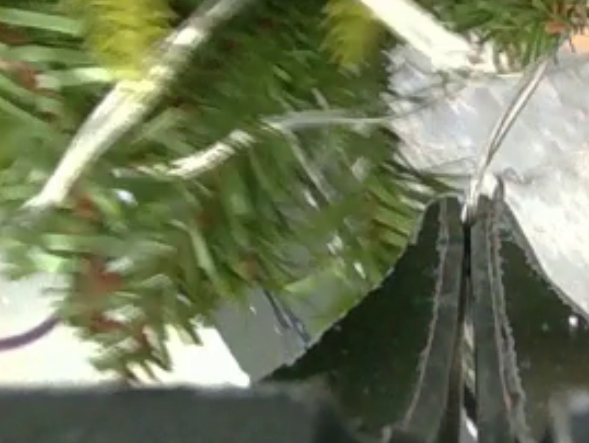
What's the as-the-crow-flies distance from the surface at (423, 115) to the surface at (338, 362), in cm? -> 40.8 cm
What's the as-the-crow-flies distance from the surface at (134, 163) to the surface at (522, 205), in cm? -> 31.9 cm
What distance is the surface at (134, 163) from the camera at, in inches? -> 6.5 in
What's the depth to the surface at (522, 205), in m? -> 0.453 m
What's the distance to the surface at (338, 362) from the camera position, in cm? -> 8.6 cm
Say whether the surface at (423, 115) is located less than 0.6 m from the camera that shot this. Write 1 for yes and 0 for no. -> 1
